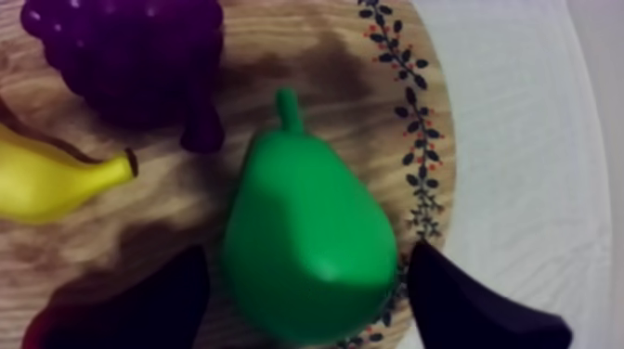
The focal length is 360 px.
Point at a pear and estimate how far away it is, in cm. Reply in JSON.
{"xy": [310, 246], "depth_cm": 10.3}
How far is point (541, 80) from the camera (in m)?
0.220
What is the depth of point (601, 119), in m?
0.255
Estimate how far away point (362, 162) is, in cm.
16.3
